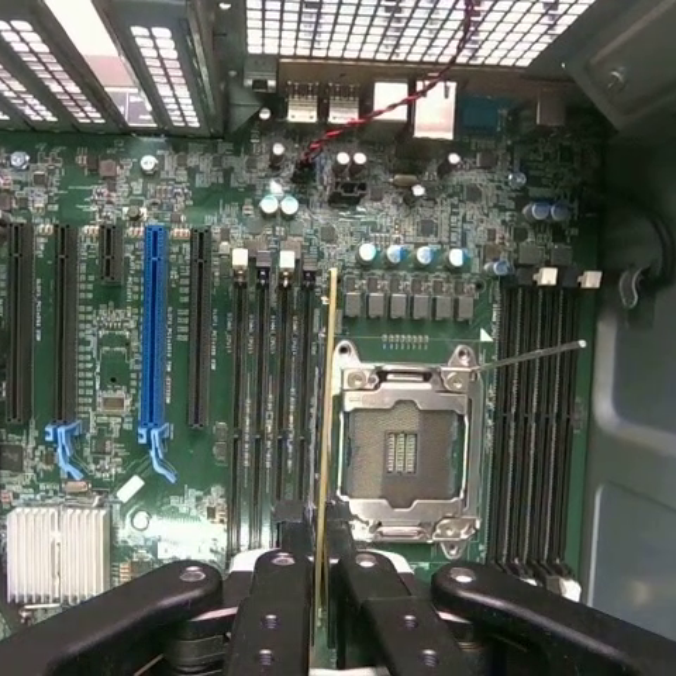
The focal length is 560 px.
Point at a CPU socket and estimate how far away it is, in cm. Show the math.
Position in the image: (411, 418)
Edges: (405, 541), (408, 364)
Size in pixels = √((408 - 405)² + (541 - 364)²) = 177 px
Physical size ≈ 8.4 cm
Distance from the camera = focal length · physical size / size in pixels = 560 · 8.4 / 177 = 26.6 cm
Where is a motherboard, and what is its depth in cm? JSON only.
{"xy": [151, 271], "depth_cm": 24.8}
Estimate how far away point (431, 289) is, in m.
0.260
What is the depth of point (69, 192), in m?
0.254
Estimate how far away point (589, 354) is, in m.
0.265
